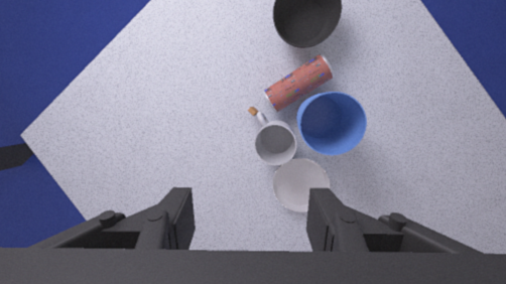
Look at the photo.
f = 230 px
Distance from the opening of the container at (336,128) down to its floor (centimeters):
14
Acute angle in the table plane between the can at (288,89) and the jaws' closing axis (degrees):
32
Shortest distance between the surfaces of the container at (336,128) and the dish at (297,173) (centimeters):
4
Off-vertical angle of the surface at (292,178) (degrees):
90
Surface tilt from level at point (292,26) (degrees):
0
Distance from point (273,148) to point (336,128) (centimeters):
14
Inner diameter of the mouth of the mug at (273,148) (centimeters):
7
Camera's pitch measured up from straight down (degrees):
13
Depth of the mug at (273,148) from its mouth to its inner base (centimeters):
8
